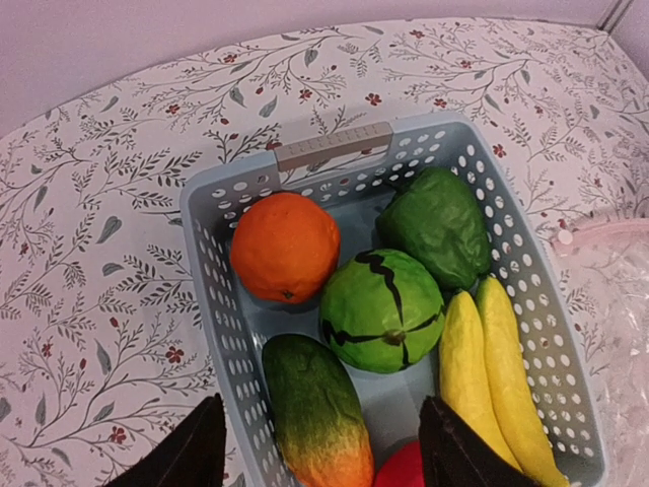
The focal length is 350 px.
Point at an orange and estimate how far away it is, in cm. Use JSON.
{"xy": [285, 253], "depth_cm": 20.5}
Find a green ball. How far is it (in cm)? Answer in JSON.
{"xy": [381, 315], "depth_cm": 18.0}
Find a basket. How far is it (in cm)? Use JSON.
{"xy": [411, 144], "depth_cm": 23.8}
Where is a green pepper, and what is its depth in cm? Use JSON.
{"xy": [431, 220], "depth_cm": 21.7}
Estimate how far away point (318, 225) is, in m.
0.22
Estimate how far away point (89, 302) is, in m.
0.26
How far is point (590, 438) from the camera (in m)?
0.16
